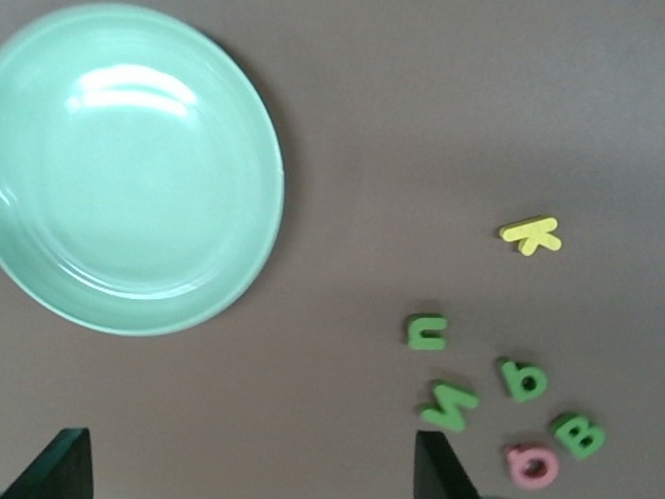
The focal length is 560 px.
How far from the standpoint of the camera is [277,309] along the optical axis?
0.381 m

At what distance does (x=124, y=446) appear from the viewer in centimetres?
40.8

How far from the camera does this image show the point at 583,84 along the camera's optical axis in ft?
1.136

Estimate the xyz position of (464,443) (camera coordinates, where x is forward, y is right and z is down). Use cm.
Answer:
(41.0, 9.5, 14.0)

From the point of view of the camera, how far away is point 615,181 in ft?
1.186

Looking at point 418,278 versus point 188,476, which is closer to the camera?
point 418,278

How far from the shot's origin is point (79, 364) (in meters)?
0.390

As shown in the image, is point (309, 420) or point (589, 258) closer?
point (589, 258)

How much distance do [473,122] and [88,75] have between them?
24.0cm

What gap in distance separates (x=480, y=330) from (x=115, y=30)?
300 mm

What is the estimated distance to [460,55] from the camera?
34.1cm

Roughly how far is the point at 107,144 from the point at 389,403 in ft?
0.856

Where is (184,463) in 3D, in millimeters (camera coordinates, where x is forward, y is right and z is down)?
(412, -112, 162)

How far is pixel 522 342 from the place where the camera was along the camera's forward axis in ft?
1.277

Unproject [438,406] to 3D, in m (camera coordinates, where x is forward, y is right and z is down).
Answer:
(0.401, 0.075, 0.111)

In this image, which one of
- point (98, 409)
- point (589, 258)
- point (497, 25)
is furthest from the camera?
point (98, 409)

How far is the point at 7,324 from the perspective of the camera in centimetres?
38.1

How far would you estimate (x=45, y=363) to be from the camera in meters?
0.389

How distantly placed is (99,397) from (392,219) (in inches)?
9.78

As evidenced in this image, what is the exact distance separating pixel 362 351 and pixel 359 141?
143 mm

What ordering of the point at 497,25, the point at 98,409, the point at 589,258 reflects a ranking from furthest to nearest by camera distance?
the point at 98,409 > the point at 589,258 > the point at 497,25

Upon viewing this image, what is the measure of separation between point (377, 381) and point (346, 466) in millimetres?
73

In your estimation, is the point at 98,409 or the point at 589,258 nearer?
the point at 589,258
